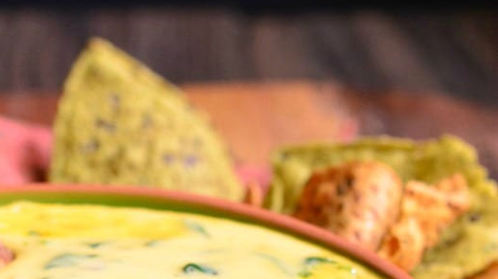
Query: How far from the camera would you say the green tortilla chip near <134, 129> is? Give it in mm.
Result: ~591 mm
